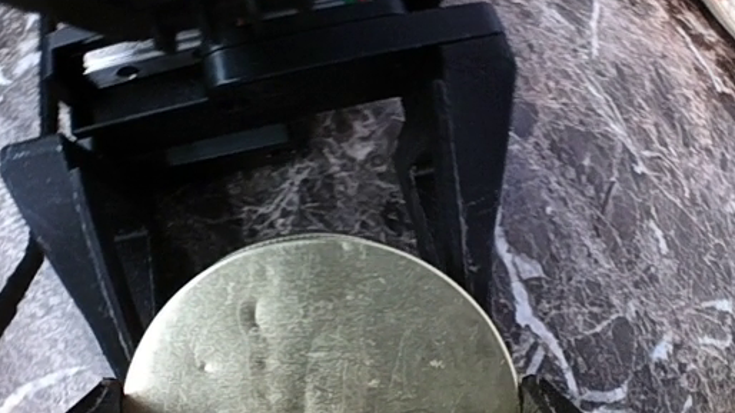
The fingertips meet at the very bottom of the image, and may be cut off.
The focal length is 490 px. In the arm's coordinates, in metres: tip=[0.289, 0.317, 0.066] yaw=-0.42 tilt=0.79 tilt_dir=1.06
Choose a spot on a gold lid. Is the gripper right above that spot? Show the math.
Gold lid: pixel (321, 369)
Going straight down, the gripper lands at: (319, 410)
Gap right in the picture ≈ 0.000 m
Gap up in the picture ≈ 0.011 m
Picture right, in the arm's axes = (cos(yaw), sin(yaw)) = (cos(-0.42), sin(-0.42)) = (0.913, -0.408)
Picture up, in the arm's axes = (-sin(yaw), cos(yaw)) = (0.408, 0.913)
Move = gap right · picture right + gap up · picture up = 0.000 · (0.913, -0.408) + 0.011 · (0.408, 0.913) = (0.004, 0.010) m
New position = tip + move = (0.289, 0.317) + (0.004, 0.010) = (0.293, 0.327) m
Distance to move = √(0.004² + 0.010²) = 0.011 m
Lined up (within 0.02 m)? 0.011 < 0.02, so yes
